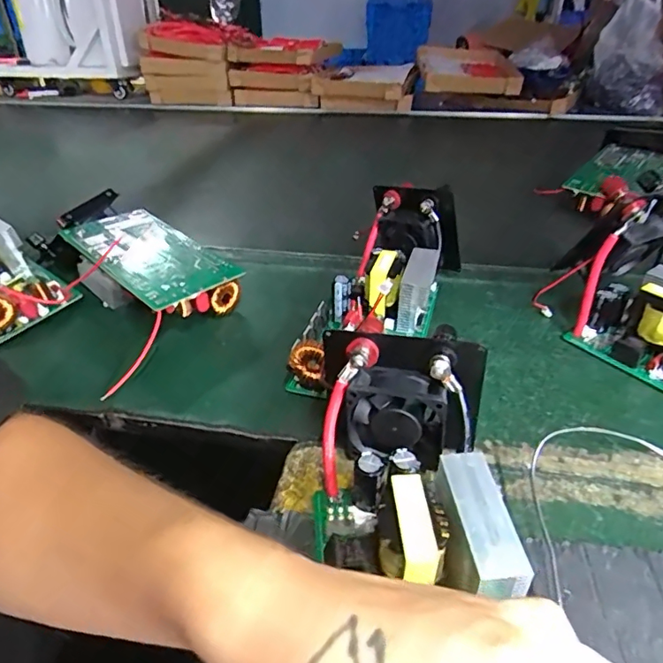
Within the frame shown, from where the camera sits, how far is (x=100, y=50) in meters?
1.329

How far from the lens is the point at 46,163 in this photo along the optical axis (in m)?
1.609

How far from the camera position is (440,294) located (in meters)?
0.507

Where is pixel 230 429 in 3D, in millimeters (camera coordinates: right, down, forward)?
(-75, 72, 370)

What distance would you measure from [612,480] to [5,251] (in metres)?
0.587

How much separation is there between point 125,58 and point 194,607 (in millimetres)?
1583

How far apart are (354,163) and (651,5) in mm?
676

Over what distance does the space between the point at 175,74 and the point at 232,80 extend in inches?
6.36

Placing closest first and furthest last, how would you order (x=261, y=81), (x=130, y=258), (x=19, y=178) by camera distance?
(x=130, y=258) < (x=261, y=81) < (x=19, y=178)

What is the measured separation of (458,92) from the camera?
1.176 metres

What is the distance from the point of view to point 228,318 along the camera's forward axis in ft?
1.575

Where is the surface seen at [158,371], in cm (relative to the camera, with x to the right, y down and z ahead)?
(-14.5, 3.4, 42.1)

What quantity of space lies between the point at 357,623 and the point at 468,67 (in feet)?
4.781

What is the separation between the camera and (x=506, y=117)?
115.2 cm

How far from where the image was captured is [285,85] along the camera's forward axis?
1274 mm

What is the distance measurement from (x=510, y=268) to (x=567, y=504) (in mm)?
302

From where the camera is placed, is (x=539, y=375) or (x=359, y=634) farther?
(x=539, y=375)

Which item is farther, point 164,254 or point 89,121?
point 89,121

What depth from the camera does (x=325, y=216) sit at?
1371 mm

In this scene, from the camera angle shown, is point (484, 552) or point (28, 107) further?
point (28, 107)

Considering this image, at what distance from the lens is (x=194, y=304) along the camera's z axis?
0.450 metres

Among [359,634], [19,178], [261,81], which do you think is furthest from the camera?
[19,178]

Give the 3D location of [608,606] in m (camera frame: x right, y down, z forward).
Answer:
(0.138, 0.137, 0.250)
